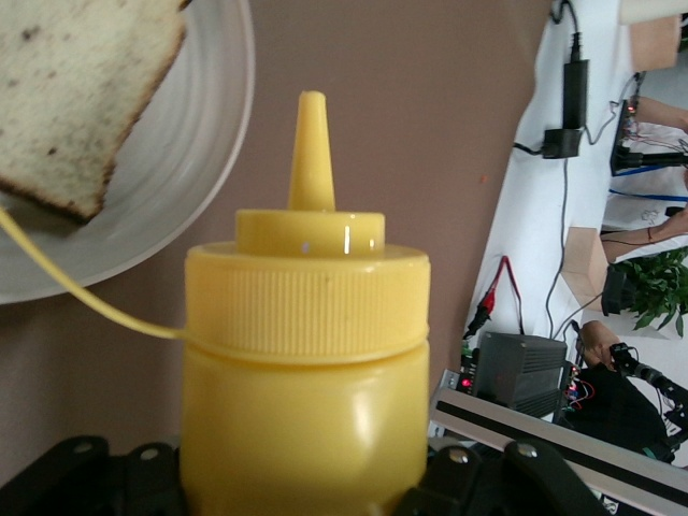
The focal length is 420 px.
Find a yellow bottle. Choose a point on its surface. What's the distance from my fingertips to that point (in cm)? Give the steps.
Where the fingertips would meet: pixel (319, 411), depth ~ 16.4 cm
Yellow bottle: pixel (304, 419), depth ~ 7.8 cm
Forward = object depth - fingertip depth = 7.8 - 16.4 = -8.6 cm
Right of the fingertips ~ 0.3 cm
Down from the fingertips ~ -3.0 cm
Distance = sqrt(forward**2 + right**2 + down**2) = sqrt((-8.6)**2 + 0.3**2 + (-3.0)**2) = 9.1 cm
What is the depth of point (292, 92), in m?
0.253
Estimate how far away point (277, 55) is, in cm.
24.2
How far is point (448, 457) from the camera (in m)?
0.108
